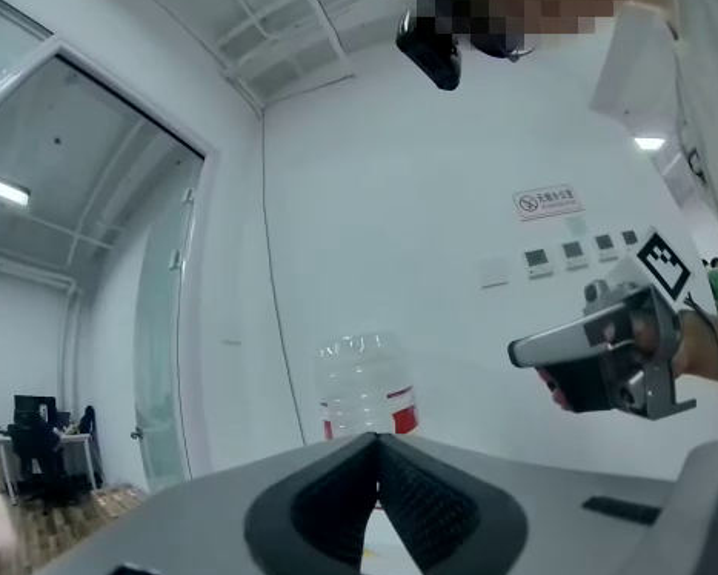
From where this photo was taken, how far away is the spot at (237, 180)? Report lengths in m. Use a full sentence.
The camera is separated from the spot at (237, 180) by 1.152 meters.
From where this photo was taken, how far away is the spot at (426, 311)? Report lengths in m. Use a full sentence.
The camera is separated from the spot at (426, 311) by 0.707 meters.
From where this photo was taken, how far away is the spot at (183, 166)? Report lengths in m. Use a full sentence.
The camera is separated from the spot at (183, 166) by 1.029 meters.
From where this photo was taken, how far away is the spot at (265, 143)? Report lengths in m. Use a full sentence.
The camera is separated from the spot at (265, 143) by 1.318 meters.
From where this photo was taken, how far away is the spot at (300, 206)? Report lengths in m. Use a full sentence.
The camera is separated from the spot at (300, 206) by 1.022 meters.
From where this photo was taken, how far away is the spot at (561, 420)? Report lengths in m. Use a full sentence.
The camera is separated from the spot at (561, 420) by 0.466 meters.
